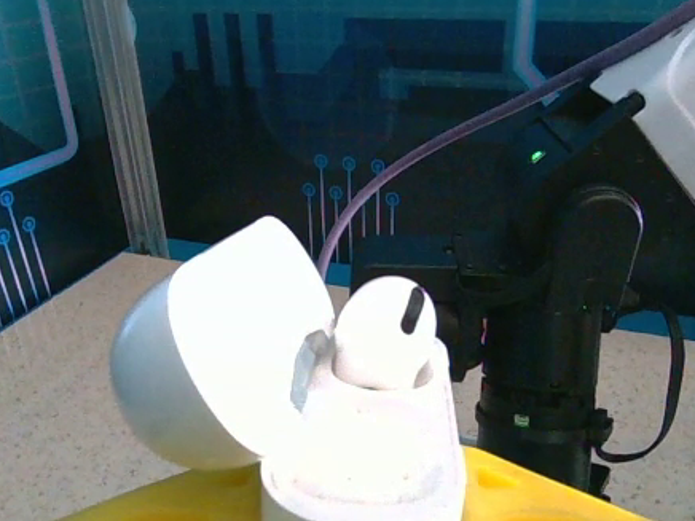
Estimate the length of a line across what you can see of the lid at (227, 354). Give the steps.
Actual size ≈ 2.0 cm
Edge pixels: (177, 272), (281, 442)
Size in the image = √((281 − 177)² + (442 − 272)²) = 199 px
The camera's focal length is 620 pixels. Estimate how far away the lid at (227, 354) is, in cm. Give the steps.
Depth = focal length × actual size / size in the image = 620 × 2.0 / 199 = 6.2 cm
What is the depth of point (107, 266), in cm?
80.2
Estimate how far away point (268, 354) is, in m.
0.070
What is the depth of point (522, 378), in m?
0.293
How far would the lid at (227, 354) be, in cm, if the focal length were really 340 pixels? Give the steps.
Depth = focal length × actual size / size in the image = 340 × 2.0 / 199 = 3.4 cm
